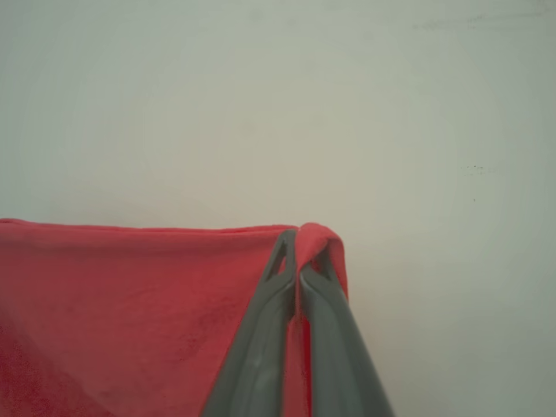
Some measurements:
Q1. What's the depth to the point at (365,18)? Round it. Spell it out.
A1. nine inches

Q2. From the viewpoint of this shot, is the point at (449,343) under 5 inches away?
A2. no

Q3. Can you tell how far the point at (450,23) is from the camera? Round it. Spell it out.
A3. eight inches

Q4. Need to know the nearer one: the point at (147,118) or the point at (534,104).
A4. the point at (534,104)

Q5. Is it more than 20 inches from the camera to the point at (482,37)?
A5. no

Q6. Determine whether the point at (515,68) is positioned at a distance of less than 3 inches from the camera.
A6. no

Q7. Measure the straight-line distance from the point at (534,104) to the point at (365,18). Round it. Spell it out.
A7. six inches

